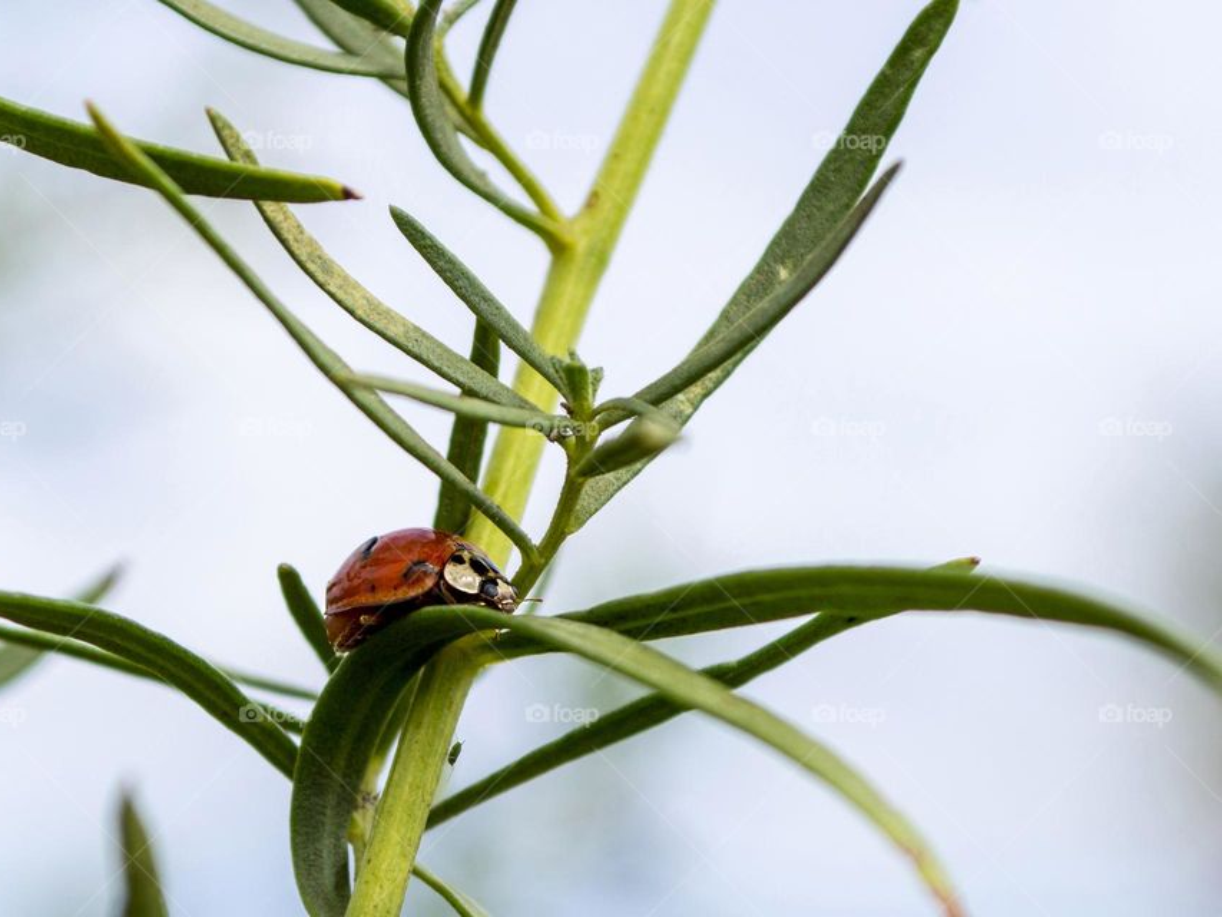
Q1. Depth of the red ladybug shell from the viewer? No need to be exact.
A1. 3 in

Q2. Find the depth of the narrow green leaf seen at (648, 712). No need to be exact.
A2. 3 in

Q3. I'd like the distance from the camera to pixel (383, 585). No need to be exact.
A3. 3 in

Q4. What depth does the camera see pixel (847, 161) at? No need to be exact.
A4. 3 in

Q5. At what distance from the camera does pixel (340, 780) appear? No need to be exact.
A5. 3 in

